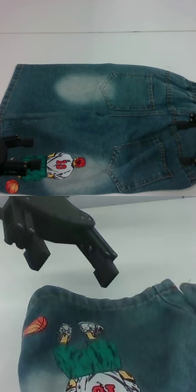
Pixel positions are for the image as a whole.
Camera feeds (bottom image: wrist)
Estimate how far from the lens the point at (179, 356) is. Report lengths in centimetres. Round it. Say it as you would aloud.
Forty-eight centimetres
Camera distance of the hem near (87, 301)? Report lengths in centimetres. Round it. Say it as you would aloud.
Fifty-seven centimetres
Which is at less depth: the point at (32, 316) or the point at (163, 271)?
The point at (32, 316)
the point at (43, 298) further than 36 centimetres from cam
Yes
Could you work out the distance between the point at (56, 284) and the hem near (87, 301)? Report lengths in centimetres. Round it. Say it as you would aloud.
Seven centimetres
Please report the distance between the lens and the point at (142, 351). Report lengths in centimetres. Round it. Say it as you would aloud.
Forty-nine centimetres
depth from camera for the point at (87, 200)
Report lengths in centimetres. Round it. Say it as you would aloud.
Eighty-six centimetres
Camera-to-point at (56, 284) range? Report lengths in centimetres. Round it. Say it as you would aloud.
Sixty-two centimetres
